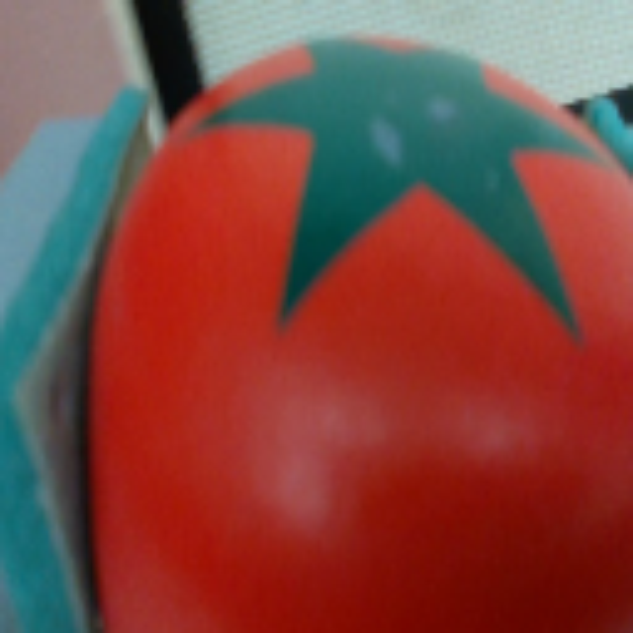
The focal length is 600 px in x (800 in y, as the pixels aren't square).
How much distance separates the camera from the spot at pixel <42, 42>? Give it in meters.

Around 0.162m.

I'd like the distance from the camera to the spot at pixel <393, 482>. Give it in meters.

Approximately 0.043m.

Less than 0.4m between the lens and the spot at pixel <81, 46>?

Yes

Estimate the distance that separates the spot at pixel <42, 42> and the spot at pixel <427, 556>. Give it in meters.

Straight line: 0.159m.

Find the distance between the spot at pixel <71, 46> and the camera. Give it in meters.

I'd estimate 0.162m.

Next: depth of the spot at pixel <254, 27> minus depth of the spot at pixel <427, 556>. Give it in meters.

The spot at pixel <254, 27> is 0.125m farther back.

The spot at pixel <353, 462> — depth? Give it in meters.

Roughly 0.043m from the viewpoint.

